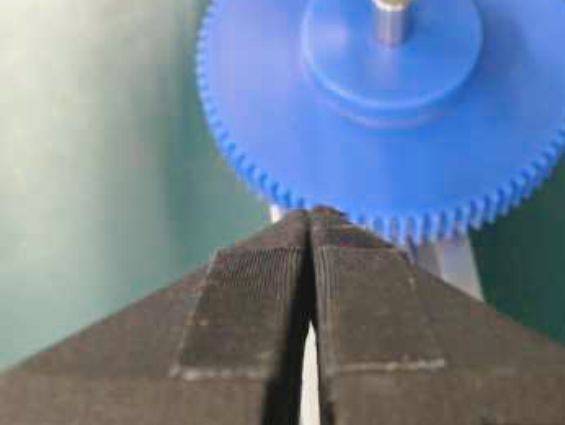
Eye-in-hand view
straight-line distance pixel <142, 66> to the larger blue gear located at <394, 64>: 11.9 centimetres
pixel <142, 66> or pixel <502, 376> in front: pixel <502, 376>
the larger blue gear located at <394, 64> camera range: 30.9 centimetres
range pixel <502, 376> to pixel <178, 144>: 29.2 centimetres
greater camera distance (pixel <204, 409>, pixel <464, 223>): pixel <464, 223>
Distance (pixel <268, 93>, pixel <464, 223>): 7.0 centimetres
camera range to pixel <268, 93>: 31.8 centimetres
